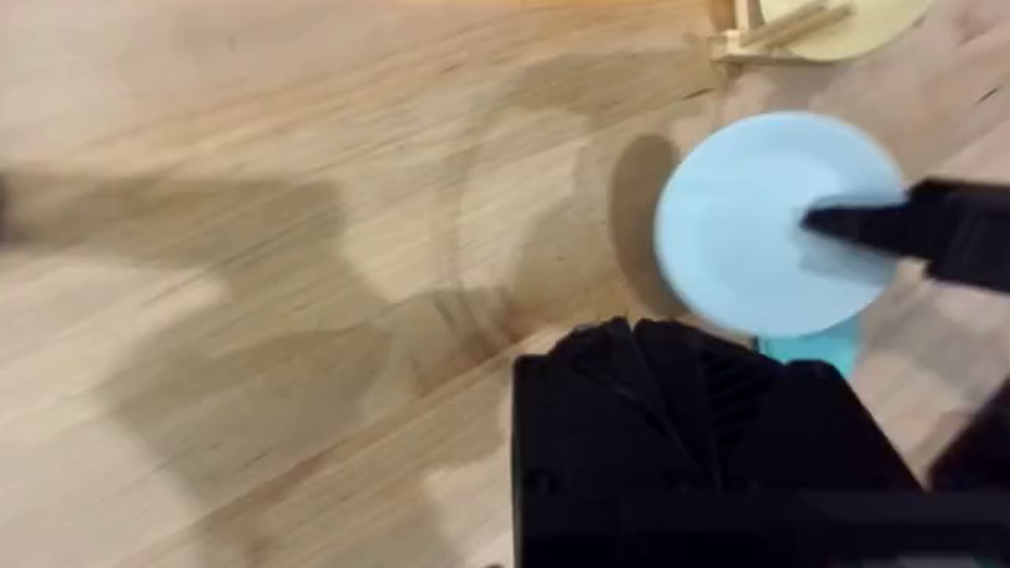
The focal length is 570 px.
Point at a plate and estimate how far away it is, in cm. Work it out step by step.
Position in the image: (769, 278)
Opposite edges: (766, 336), (787, 112)
Span in pixels = sqrt((787 - 766)**2 + (336 - 112)**2) = 225 px
Physical span ~ 11.2 cm
Distance from the camera = focal length * physical span / span in pixels = 570 * 11.2 / 225 = 28.4 cm
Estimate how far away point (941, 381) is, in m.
0.52
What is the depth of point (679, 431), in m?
0.14
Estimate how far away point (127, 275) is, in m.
0.23
